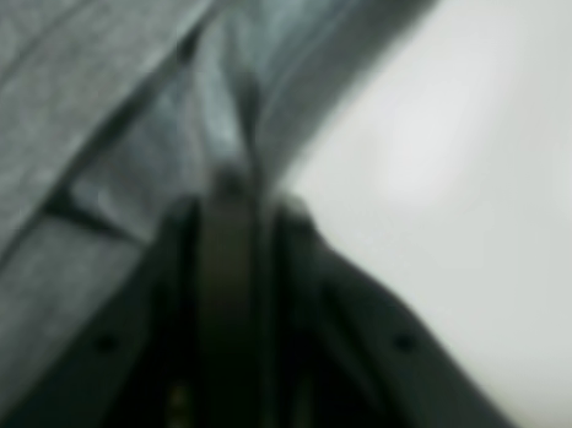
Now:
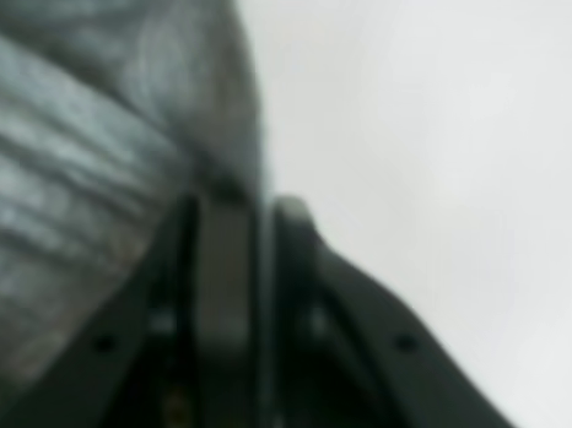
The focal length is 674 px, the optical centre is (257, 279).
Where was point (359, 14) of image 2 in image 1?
out of view
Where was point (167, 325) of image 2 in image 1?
on the gripper
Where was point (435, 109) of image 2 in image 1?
out of view
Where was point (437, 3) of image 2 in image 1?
out of view
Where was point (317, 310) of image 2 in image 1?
on the gripper
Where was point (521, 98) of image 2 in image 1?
out of view
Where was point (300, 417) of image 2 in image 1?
on the gripper
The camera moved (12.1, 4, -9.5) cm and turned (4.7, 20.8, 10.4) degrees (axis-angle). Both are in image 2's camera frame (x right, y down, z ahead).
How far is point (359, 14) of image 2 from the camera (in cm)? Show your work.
In image 1: out of view, so can't triangulate
Estimated depth ≈ 25.5 cm
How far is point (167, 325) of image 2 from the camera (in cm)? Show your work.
In image 1: it moves with the camera, so can't triangulate
Estimated depth ≈ 9.3 cm
